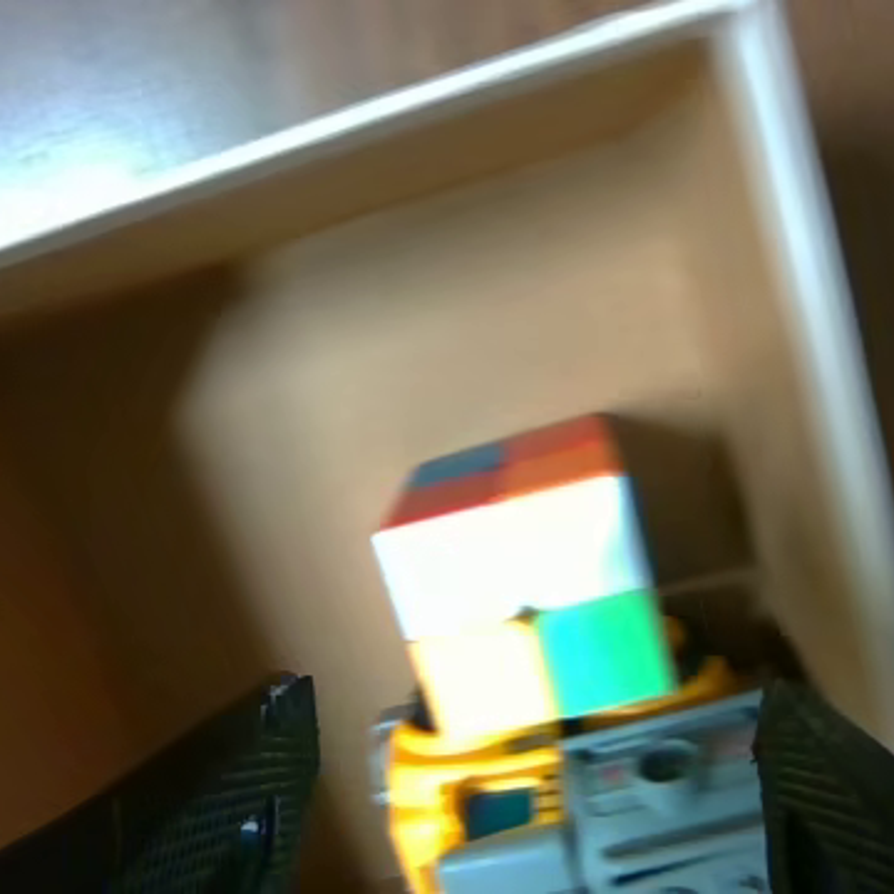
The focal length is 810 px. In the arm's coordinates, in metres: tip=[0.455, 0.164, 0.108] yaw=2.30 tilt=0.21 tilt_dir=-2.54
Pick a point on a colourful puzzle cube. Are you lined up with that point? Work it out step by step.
Colourful puzzle cube: pixel (507, 542)
Where the gripper would land: (523, 536)
Error right in the image ≈ -0.003 m
Error up in the image ≈ -0.001 m
Image right, in the arm's axes = (cos(yaw), sin(yaw)) = (cos(2.30), sin(2.30)) = (-0.666, 0.746)
Image up, in the arm's axes = (-sin(yaw), cos(yaw)) = (-0.746, -0.666)
Move = error right * image right + error up * image up = -0.003 * (-0.666, 0.746) + (-0.001) * (-0.746, -0.666) = (0.003, -0.002) m
Goal = tip + move = (0.455, 0.164) + (0.003, -0.002) = (0.458, 0.162) m
Length of the move = sqrt(0.003^2 + (-0.002)^2) = 0.004 m
Lined up (within 0.02 m)? 0.004 < 0.02, so yes
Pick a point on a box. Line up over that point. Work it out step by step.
Box: pixel (95, 423)
Where the gripper would land: (523, 536)
Error right in the image ≈ -0.112 m
Error up in the image ≈ 0.014 m
Image right, in the arm's axes = (cos(yaw), sin(yaw)) = (cos(2.30), sin(2.30)) = (-0.666, 0.746)
Image up, in the arm's axes = (-sin(yaw), cos(yaw)) = (-0.746, -0.666)
Move = error right * image right + error up * image up = -0.112 * (-0.666, 0.746) + 0.014 * (-0.746, -0.666) = (0.064, -0.093) m
Goal = tip + move = (0.455, 0.164) + (0.064, -0.093) = (0.519, 0.071) m
Length of the move = sqrt(0.064^2 + (-0.093)^2) = 0.113 m
Lined up already (within 0.02 m)? 0.113 >= 0.02, so no
